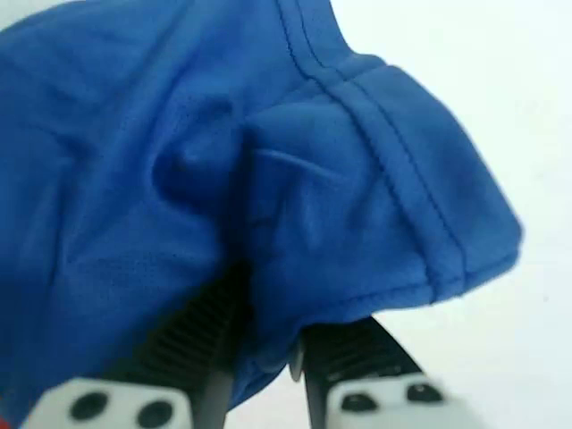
I want to know how far the point at (348, 27) is from the camera. Report lengths in cm. Return JSON. Answer: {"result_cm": 21}
Work out whether the point at (213, 328) or the point at (540, 77) is the more distant one. Return JSON. Answer: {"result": "point at (540, 77)"}
nearer the camera? the point at (464, 335) or the point at (239, 295)
Return JSON. Answer: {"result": "point at (239, 295)"}
